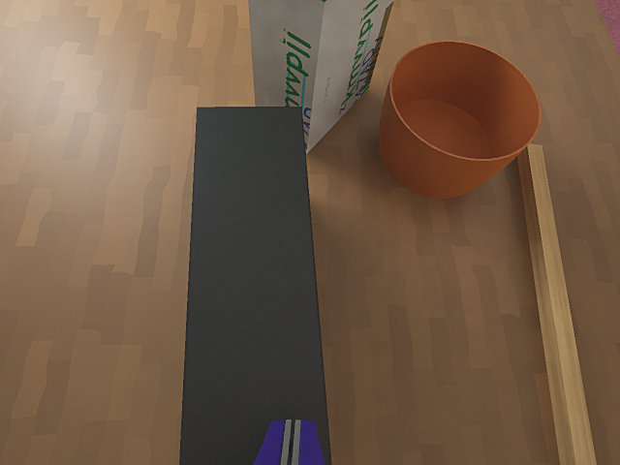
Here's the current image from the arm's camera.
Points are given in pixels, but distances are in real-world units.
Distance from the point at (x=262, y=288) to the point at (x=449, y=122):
19.7 cm
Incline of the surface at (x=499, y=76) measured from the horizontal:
88 deg
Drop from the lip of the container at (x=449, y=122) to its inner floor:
4.5 cm
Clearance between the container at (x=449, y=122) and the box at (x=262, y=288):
5.6 cm
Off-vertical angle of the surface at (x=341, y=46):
0 deg
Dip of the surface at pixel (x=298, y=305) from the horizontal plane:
0 deg
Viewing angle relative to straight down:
24 deg
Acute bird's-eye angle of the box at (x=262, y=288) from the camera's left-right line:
86 deg
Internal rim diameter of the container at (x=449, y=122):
8.6 cm
